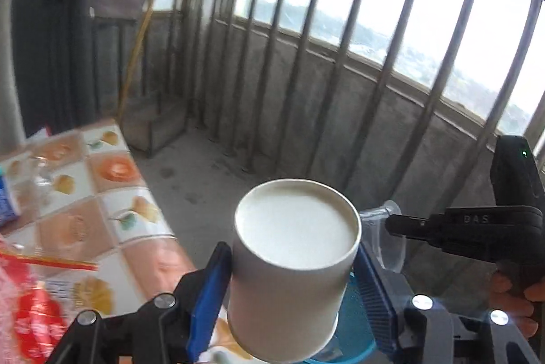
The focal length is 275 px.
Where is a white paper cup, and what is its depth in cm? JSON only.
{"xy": [293, 267], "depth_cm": 9.3}
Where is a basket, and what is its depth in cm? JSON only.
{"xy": [351, 347], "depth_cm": 55.6}
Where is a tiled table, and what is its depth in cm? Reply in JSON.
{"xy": [142, 221], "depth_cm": 29.5}
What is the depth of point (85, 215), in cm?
27.0
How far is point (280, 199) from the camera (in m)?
0.121
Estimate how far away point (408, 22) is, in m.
0.565
